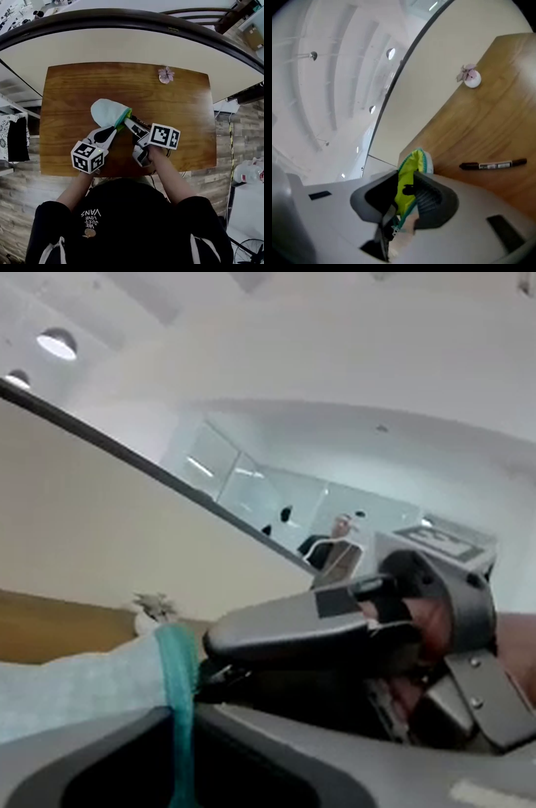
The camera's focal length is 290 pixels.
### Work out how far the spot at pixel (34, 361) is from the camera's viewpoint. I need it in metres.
I'd say 3.54 meters.

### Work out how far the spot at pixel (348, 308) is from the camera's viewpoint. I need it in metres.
I'd say 2.35 meters.

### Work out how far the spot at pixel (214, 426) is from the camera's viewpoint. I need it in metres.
I'd say 3.93 meters.

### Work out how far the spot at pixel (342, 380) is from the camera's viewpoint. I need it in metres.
I'd say 2.23 meters.

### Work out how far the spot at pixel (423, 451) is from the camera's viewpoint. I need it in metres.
I'd say 3.49 meters.

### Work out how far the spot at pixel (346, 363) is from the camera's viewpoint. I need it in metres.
I'd say 2.24 meters.

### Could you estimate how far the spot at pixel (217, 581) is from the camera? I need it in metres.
Estimated at 0.73 meters.

